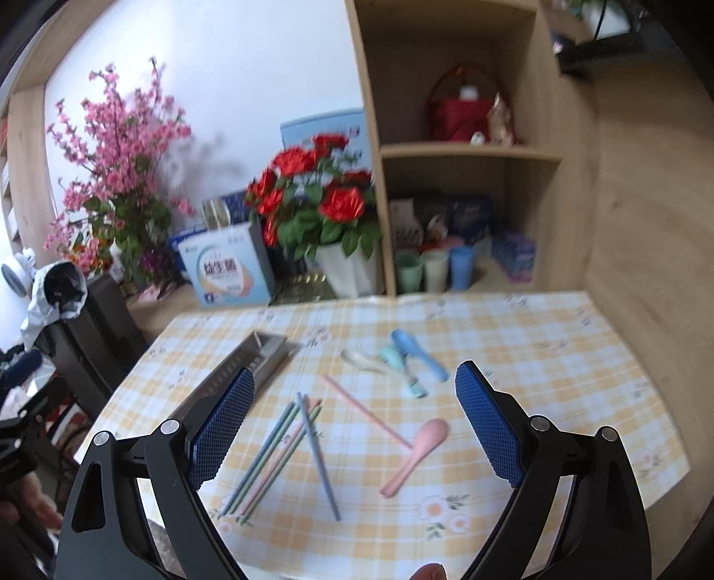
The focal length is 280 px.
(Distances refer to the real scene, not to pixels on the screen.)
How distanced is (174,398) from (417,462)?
0.485m

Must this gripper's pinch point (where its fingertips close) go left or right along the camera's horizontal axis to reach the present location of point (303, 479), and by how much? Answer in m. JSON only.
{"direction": "left", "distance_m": 0.068}

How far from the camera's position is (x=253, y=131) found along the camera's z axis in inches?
31.59

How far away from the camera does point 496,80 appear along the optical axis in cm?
55.3

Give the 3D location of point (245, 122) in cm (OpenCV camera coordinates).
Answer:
(-37.8, -61.5, 78.4)

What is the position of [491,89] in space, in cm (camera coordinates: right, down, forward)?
(42.0, -62.5, 57.5)

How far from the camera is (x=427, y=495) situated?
27.0 cm

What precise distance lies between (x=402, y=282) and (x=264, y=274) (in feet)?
1.304

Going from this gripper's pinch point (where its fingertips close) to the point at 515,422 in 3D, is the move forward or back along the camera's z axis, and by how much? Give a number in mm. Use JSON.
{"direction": "back", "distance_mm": 58}

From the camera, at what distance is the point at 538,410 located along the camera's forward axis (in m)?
0.332

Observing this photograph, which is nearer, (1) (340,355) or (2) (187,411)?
(2) (187,411)

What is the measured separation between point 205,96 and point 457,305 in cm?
111.7

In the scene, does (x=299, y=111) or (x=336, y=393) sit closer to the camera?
(x=336, y=393)

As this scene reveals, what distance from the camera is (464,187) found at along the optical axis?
803mm

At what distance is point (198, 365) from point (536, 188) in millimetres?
947

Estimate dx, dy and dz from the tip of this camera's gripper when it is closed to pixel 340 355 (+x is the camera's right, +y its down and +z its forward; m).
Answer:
(-0.025, 0.079, 0.402)

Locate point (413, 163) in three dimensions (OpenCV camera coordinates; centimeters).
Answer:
(19.4, -42.1, 79.0)

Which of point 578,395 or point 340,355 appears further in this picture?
point 340,355

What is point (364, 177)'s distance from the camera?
0.600m

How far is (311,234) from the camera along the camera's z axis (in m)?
0.572

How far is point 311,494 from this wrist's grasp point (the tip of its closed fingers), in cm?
28.2

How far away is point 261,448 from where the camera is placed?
36.2cm

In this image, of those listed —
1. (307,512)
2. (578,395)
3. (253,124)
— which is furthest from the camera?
(253,124)

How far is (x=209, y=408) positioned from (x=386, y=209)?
0.522 m

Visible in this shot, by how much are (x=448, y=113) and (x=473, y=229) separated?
0.377 m

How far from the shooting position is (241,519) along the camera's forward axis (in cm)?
25.5

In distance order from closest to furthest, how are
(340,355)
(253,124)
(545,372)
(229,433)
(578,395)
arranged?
1. (229,433)
2. (578,395)
3. (545,372)
4. (340,355)
5. (253,124)
